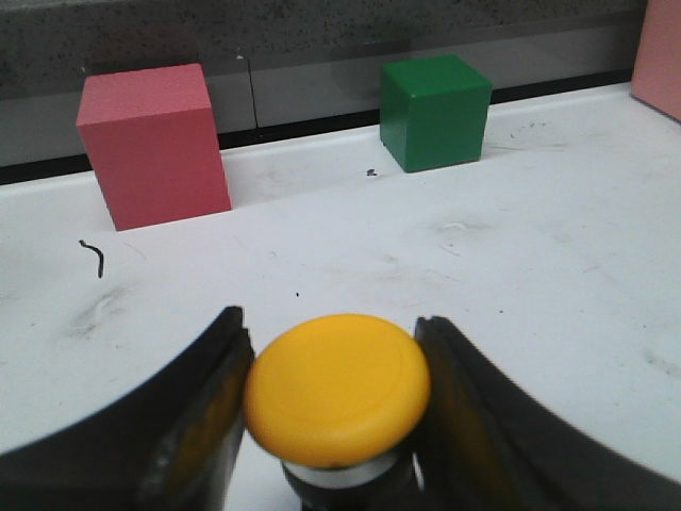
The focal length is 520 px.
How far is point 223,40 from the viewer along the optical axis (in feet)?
0.967

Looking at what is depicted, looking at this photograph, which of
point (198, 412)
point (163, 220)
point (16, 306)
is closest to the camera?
point (198, 412)

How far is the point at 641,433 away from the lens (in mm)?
170

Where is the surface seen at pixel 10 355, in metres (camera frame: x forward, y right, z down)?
(0.203, -0.128, 0.048)

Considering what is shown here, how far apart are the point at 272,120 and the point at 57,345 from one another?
0.623ft

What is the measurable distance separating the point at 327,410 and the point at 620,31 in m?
0.384

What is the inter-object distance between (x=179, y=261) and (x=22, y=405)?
8.6 cm

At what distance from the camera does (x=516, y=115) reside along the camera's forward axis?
36.1 centimetres

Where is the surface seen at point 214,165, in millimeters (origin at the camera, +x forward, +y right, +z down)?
(262, -64, -33)

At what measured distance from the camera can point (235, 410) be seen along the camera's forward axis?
9.9 cm

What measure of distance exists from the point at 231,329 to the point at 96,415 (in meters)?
0.034

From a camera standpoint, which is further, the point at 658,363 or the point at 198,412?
the point at 658,363

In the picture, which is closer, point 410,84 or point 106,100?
point 106,100

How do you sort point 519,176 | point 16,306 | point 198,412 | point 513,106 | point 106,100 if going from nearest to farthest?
point 198,412 < point 16,306 < point 106,100 < point 519,176 < point 513,106

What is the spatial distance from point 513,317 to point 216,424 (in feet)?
0.512

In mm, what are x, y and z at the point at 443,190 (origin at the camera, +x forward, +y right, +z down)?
(291, 57, -23)

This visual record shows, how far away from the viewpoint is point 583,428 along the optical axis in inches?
6.78

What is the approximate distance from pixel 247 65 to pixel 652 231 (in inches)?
9.26

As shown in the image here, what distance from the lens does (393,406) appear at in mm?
91

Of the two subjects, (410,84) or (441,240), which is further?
(410,84)

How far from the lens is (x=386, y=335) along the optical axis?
0.346ft

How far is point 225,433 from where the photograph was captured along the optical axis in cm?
9.2

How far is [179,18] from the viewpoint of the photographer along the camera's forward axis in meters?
0.281
